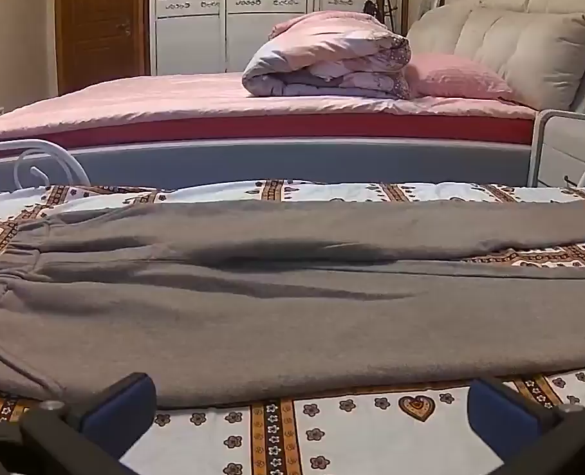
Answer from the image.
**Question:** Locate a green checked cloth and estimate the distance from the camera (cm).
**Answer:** I can't see the green checked cloth here.

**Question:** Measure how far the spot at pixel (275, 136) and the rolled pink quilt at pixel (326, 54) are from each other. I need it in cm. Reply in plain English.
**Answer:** Straight line: 33.9 cm.

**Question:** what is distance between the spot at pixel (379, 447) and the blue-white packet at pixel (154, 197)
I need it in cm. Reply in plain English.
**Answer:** I don't see the blue-white packet anywhere in the frame.

